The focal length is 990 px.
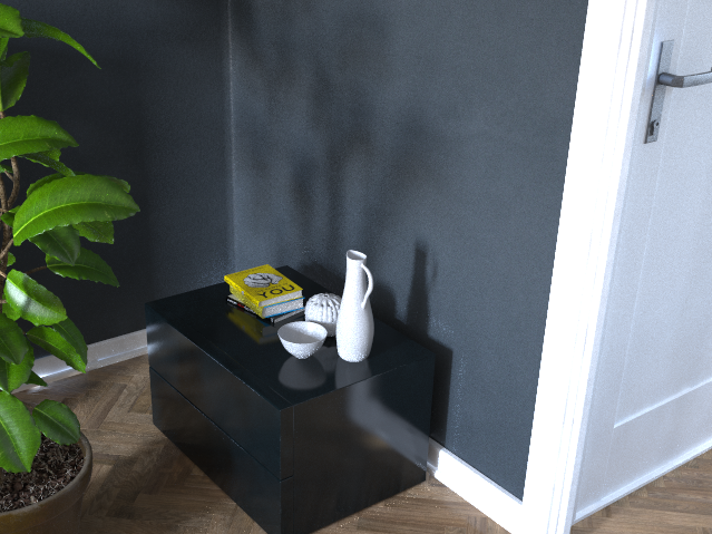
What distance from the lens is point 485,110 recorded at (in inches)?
86.6

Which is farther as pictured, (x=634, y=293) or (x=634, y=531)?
(x=634, y=531)

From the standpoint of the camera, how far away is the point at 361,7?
2.46 metres

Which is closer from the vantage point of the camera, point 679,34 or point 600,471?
point 679,34

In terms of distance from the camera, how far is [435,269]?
246 cm

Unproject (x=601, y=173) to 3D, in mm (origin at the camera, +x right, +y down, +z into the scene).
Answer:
(480, -182, 1943)

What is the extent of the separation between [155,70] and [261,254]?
25.4 inches

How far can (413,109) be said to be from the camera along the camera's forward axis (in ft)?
7.84

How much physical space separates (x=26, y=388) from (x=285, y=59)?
1.23m

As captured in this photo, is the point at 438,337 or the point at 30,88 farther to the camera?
the point at 30,88

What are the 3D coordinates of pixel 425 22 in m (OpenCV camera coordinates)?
(0.16, -0.56, 2.29)

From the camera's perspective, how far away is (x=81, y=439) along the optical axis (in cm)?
217

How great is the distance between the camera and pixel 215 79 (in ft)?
9.87

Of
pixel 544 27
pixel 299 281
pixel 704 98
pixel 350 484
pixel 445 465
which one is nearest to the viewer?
pixel 544 27

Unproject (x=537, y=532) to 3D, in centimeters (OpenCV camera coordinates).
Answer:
(43, 63, 231)

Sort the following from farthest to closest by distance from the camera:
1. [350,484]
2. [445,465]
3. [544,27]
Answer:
[445,465] > [350,484] > [544,27]

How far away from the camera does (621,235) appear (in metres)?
2.12

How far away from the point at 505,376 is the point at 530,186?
0.48 metres

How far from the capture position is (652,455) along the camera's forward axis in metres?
2.60

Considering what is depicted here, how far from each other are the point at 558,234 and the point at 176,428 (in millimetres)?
1191

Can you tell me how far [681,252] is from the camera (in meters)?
2.34

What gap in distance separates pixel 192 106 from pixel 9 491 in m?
1.36

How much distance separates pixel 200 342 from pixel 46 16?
97 centimetres
